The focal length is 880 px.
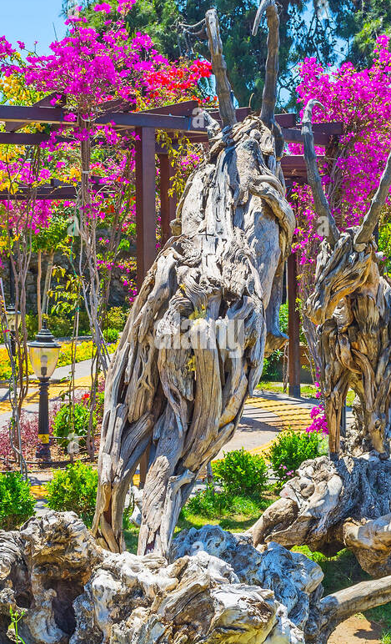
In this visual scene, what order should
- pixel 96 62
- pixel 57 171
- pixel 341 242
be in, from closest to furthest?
pixel 341 242 < pixel 96 62 < pixel 57 171

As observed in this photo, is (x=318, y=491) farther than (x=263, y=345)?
Yes

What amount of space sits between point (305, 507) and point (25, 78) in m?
5.00

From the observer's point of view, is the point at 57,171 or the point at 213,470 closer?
the point at 213,470

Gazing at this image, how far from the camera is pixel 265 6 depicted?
17.4 feet

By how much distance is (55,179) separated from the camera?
1472 centimetres

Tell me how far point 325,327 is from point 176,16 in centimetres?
2077

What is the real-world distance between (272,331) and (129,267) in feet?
31.2

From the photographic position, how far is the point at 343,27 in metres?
26.2

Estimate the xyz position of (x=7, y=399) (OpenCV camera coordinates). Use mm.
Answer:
(-2906, 1210, 13629)

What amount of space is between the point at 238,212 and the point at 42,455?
5919mm

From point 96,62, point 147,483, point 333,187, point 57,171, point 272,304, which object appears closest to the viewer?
point 147,483

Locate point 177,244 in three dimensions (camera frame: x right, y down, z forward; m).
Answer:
(-0.09, -0.38, 4.37)

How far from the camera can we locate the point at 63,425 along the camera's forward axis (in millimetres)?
10569

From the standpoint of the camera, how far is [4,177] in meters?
11.4

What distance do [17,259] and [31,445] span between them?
2.33m

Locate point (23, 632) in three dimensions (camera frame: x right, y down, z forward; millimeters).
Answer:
(-660, 1192, 3326)

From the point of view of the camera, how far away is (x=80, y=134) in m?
8.31

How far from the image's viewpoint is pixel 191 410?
406cm

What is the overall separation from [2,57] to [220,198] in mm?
5292

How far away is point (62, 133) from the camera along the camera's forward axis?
29.3ft

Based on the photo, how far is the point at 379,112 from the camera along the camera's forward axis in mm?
10278

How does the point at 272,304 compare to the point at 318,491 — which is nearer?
the point at 272,304
